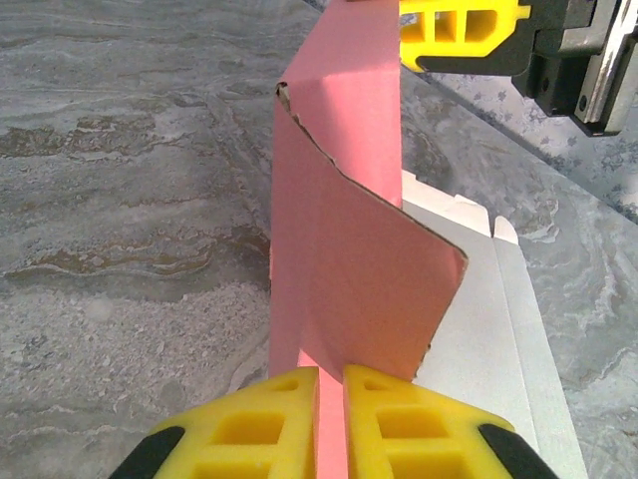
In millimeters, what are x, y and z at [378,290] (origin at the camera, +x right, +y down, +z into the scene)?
(11, 10, 77)

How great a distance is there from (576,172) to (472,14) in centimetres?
52.3

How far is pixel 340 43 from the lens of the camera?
96 mm

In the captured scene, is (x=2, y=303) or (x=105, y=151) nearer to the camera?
(x=2, y=303)

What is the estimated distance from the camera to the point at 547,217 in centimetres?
40.0

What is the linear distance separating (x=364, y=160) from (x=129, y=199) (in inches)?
7.72

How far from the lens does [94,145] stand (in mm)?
250

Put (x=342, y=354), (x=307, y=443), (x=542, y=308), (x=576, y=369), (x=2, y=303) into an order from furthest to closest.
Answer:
(x=542, y=308)
(x=576, y=369)
(x=2, y=303)
(x=342, y=354)
(x=307, y=443)

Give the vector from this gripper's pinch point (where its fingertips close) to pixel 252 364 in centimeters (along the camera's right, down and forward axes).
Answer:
(-3.7, 2.7, 10.2)

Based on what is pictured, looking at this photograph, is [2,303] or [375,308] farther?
[2,303]

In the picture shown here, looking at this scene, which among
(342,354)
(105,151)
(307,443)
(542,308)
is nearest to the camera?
(307,443)

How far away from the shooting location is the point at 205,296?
0.688 feet

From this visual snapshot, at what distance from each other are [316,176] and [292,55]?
1.322 feet

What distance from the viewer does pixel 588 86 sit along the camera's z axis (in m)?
0.14

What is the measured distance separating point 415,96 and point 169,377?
427mm

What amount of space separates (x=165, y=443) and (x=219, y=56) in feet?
1.28

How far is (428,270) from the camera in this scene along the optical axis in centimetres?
7.0

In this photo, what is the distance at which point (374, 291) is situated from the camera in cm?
7.8

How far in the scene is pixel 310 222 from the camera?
0.09 m

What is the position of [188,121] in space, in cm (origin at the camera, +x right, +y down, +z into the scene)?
(-10.3, -9.1, 29.8)

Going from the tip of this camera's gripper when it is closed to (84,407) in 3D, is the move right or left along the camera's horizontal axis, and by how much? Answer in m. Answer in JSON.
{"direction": "left", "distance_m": 0.100}

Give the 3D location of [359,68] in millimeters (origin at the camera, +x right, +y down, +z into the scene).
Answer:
(7, -35, 79)

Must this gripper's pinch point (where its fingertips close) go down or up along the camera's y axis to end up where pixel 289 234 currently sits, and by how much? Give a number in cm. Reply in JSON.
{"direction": "up", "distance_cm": 3.6}

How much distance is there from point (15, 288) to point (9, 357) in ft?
0.11

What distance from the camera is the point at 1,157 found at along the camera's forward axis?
22.0 cm

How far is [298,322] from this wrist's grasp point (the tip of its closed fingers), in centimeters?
1.7
